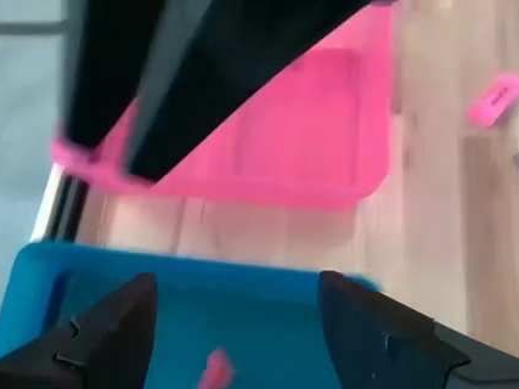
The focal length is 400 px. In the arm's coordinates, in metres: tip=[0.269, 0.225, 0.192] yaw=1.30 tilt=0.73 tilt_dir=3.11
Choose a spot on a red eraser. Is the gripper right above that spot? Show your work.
Red eraser: at (209, 373)
Going straight down, the gripper lands at: (280, 340)
Offset right in the image ≈ -0.055 m
Offset up in the image ≈ -0.023 m
Image right, in the arm's axes = (cos(yaw), sin(yaw)) = (cos(1.30), sin(1.30)) = (0.267, 0.964)
Image up, in the arm's axes = (-sin(yaw), cos(yaw)) = (-0.964, 0.267)
Move = offset right × image right + offset up × image up = -0.055 × (0.267, 0.964) + (-0.023) × (-0.964, 0.267) = (0.007, -0.059) m
Target = tip + move = (0.269, 0.225) + (0.007, -0.059) = (0.276, 0.166) m
Distance to move = √(0.007² + (-0.059)²) = 0.059 m
Lined up (within 0.02 m)? 0.059 ≥ 0.02, so no
